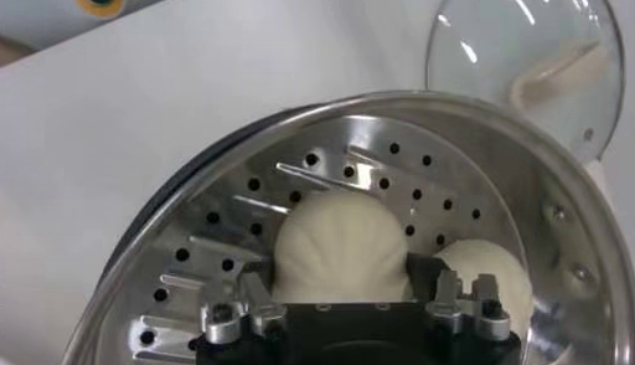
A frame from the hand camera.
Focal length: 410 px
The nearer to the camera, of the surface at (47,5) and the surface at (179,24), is the surface at (179,24).
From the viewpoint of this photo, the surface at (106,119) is 33 centimeters away.
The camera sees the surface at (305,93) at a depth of 39 centimeters.
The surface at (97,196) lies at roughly 34 centimeters from the camera.
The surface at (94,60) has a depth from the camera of 33 centimeters.
